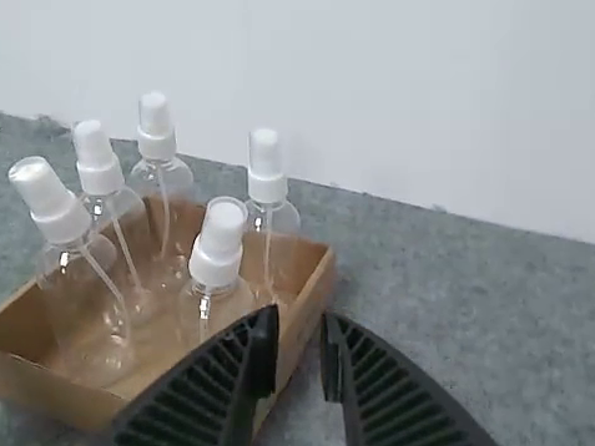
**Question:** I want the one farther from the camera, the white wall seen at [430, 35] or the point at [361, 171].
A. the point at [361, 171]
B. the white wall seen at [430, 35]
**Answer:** A.

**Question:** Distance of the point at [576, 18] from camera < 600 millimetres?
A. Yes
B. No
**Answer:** A.

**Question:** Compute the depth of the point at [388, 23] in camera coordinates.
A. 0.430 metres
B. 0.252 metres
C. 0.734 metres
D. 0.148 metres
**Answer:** A.

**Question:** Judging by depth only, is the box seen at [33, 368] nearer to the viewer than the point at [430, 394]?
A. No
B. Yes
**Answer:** A.

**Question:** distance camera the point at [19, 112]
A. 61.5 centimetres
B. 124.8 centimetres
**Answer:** A.

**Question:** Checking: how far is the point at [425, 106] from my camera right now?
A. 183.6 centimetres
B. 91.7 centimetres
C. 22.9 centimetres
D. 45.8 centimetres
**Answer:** D.

